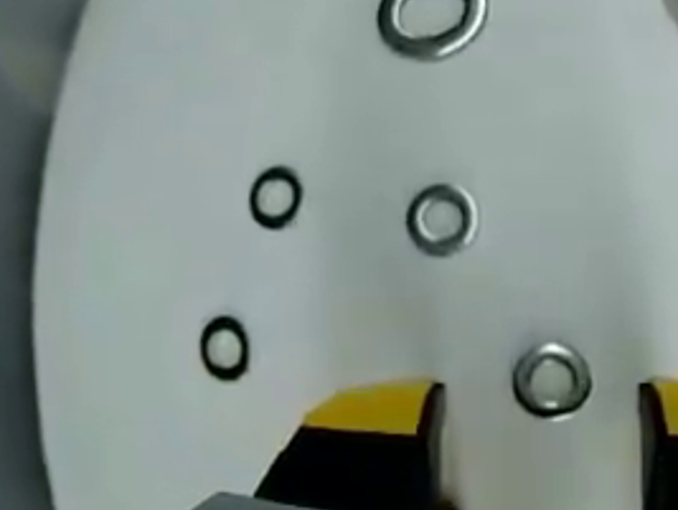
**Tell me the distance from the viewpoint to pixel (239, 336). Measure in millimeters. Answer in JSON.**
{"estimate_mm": 157}

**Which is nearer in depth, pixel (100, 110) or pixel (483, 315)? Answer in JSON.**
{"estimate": "pixel (483, 315)"}

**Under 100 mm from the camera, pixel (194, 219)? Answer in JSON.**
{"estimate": false}

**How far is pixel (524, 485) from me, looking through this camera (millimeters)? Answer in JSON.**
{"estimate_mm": 122}

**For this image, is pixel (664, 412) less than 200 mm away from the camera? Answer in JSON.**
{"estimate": true}

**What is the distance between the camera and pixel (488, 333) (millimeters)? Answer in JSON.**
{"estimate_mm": 131}

